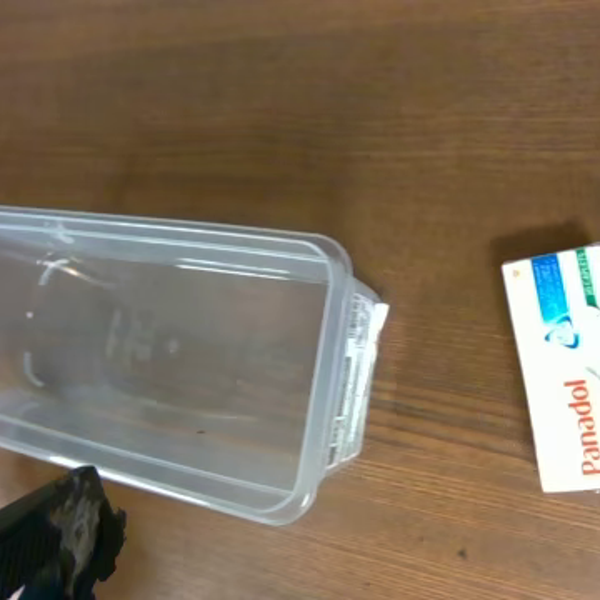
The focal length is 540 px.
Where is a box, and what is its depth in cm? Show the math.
Pixel: (582, 410)
Edges: (551, 255), (598, 489)
Size in pixels = sqrt((598 - 551)**2 + (489 - 255)**2) = 239 px
Real size ~ 12.0 cm
Depth = focal length * real size / size in pixels = 540 * 12.0 / 239 = 27.1 cm
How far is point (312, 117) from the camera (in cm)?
37.8
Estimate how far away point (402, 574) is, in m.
0.32
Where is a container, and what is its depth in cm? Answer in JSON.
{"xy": [157, 342], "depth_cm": 39.2}
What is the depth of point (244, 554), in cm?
34.8
